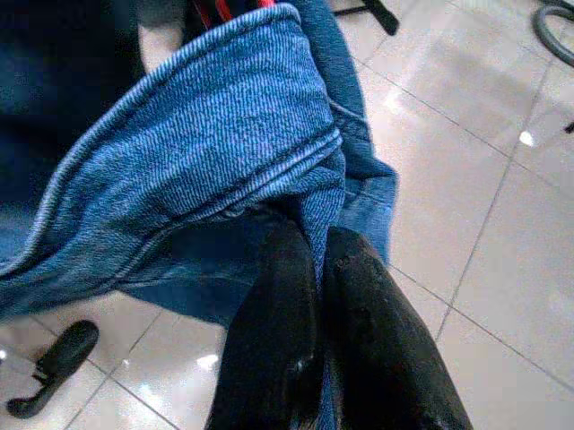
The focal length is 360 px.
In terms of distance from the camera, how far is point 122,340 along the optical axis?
75.4cm

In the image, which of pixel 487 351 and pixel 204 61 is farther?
pixel 487 351

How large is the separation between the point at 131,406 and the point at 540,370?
92.4 centimetres

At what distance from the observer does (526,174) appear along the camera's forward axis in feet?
3.520

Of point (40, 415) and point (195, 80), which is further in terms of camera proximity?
point (40, 415)

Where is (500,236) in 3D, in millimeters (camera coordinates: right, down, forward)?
(581, 72, 981)

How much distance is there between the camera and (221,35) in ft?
0.272

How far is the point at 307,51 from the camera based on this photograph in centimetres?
9.8

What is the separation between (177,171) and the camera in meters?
0.085

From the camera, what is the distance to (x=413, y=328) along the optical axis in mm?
61

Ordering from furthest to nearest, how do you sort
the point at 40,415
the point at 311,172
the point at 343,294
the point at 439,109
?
the point at 439,109 > the point at 40,415 > the point at 311,172 > the point at 343,294

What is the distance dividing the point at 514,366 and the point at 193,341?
75.0 cm

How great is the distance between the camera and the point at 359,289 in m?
0.066

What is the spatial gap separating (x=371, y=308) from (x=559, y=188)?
128.5 centimetres

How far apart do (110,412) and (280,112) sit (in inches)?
32.17

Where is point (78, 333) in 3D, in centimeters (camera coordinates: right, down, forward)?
(-41.2, 24.5, 72.4)

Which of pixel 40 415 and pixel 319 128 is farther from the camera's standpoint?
pixel 40 415

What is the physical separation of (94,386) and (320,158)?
819 mm

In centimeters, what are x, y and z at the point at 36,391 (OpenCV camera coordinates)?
(-44.7, 32.6, 65.8)

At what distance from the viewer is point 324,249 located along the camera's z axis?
8.4 cm

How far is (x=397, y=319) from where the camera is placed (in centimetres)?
6.1

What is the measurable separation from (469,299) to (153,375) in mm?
751

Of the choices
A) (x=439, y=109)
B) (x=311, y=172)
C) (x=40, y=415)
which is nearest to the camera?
(x=311, y=172)
